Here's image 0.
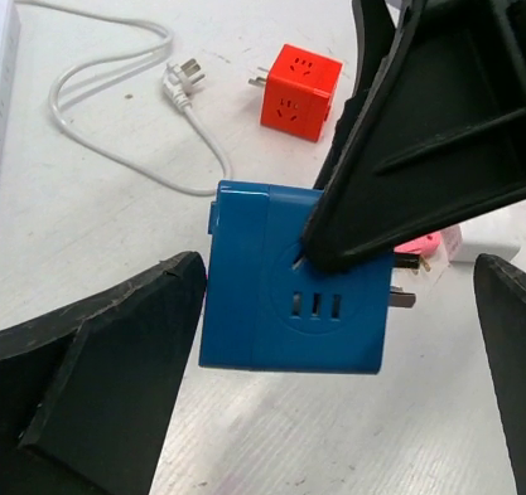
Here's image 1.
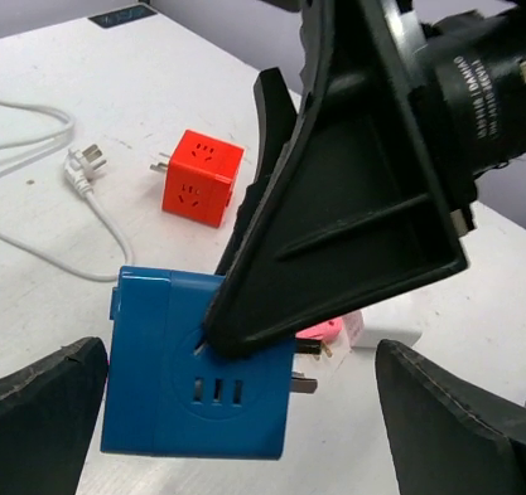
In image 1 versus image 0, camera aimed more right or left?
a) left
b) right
b
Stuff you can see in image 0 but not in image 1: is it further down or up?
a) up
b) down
b
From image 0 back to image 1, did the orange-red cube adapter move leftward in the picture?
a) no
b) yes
b
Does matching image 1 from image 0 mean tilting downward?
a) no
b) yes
a
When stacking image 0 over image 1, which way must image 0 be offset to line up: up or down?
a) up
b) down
b
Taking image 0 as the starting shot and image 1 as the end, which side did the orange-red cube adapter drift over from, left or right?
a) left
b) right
b
